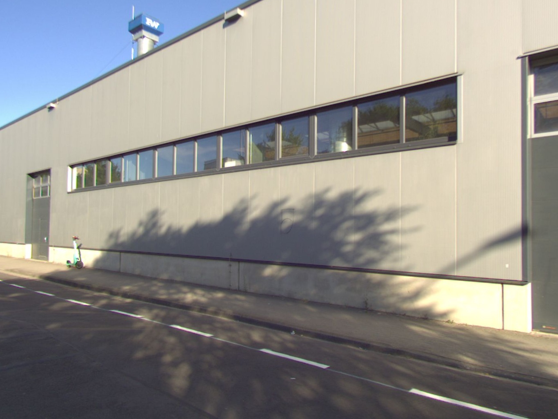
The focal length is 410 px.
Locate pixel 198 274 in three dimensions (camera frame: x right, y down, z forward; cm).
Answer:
(-230, 179, 1148)

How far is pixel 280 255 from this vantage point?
9522 millimetres

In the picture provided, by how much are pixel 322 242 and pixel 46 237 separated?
16.2 m

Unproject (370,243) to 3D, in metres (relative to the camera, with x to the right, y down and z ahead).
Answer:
(1.80, 0.65, 8.11)

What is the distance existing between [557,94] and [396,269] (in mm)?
3776

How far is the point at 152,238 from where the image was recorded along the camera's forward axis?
12946 millimetres

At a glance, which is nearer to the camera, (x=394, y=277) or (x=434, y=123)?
(x=394, y=277)

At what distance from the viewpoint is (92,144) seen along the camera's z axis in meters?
15.9

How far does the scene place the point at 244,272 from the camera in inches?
407

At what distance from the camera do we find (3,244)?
22661mm

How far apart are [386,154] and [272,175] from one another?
115 inches

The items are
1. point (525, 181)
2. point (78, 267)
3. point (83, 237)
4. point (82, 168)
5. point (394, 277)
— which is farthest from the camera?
point (82, 168)

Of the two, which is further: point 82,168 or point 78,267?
point 82,168

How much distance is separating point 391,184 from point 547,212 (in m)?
2.53

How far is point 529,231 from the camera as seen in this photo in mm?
6428

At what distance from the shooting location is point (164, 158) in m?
23.1

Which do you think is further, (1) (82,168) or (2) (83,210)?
(1) (82,168)

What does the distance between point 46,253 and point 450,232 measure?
61.3ft

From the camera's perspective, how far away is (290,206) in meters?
9.41

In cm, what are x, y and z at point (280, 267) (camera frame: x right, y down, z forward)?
(3, 134, 956)

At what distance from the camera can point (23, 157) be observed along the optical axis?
2106cm

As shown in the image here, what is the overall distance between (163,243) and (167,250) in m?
0.31

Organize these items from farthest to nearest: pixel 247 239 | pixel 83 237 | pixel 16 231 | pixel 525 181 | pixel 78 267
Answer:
pixel 16 231 → pixel 83 237 → pixel 78 267 → pixel 247 239 → pixel 525 181
